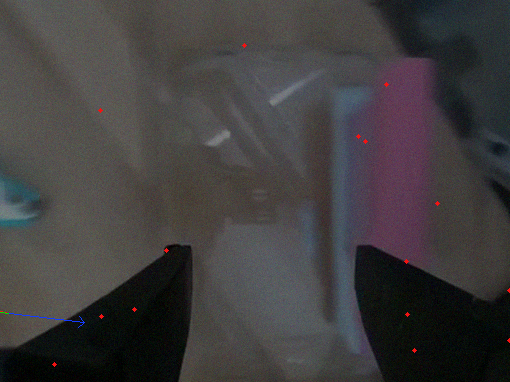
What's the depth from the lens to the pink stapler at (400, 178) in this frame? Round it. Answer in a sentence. Looking through the camera, the pink stapler at (400, 178) is about 0.23 m away.
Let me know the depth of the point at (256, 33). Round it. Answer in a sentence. The camera's distance to the point at (256, 33) comes out to 0.29 m.
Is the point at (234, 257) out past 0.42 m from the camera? nope
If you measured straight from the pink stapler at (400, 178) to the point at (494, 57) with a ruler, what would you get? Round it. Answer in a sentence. In the real scene, the pink stapler at (400, 178) and the point at (494, 57) are separated by 0.16 m, point to point.
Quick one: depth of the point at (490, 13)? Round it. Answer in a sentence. The z-distance from the camera to the point at (490, 13) is 0.31 m.
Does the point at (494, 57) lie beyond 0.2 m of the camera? yep
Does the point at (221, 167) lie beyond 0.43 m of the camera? nope
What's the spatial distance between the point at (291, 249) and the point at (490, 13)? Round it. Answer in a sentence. The Euclidean distance from the point at (291, 249) to the point at (490, 13) measures 0.22 m.
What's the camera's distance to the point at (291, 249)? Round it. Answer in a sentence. The range from the camera to the point at (291, 249) is 0.30 m.
